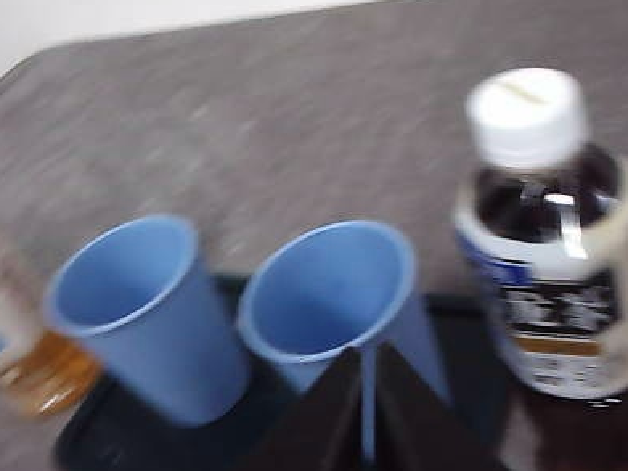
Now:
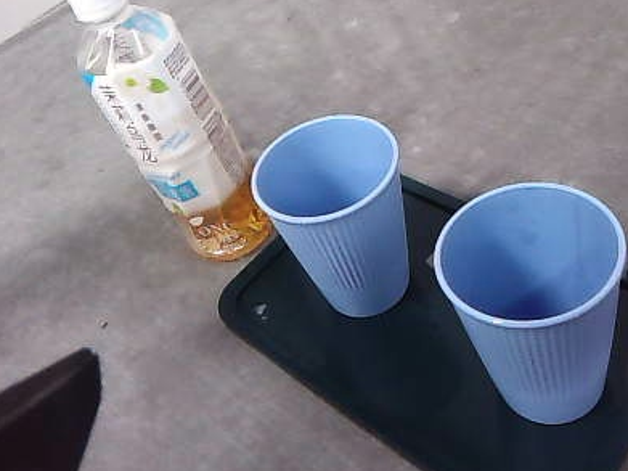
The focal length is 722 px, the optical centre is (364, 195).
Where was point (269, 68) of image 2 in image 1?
[76, 216]
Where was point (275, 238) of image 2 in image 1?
[104, 372]
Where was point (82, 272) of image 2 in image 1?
out of view
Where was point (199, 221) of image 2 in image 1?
[15, 374]
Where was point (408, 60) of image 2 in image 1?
[213, 173]
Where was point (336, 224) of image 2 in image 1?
[146, 321]
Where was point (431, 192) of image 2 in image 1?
hidden
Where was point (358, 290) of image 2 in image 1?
[194, 390]
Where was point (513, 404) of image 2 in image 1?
hidden
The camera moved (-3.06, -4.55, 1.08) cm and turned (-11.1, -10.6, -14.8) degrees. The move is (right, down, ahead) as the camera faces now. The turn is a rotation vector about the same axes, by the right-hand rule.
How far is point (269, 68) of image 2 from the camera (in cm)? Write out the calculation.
Match in image 1: (76, 216)
Lens distortion: small
Without the rotation = (76, 216) rotated by (11.1, 10.6, 14.8) degrees = (238, 23)
Disparity in y = 23 - 68 = -45 px
Pixels from centre = 23 - 195 = -172 px
Depth = (focal length * move down - pixels from centre * move ahead) / disparity = (722 * (-4.55) - (-172) * 1.08) / (-45) = (-3285.1 - (-185.76)) / (-45) = -3099.34 / (-45) = 68.9 cm
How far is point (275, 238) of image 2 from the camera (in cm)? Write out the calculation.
Match in image 1: (104, 372)
Lens distortion: small
Without the rotation = (104, 372) rotated by (11.1, 10.6, 14.8) degrees = (233, 175)
Disparity in y = 175 - 238 = -63 px
Pixels from centre = 175 - 195 = -20 px
Depth = (focal length * move down - pixels from centre * move ahead) / disparity = (722 * (-4.55) - (-20) * 1.08) / (-63) = (-3285.1 - (-21.6)) / (-63) = -3263.5 / (-63) = 51.8 cm
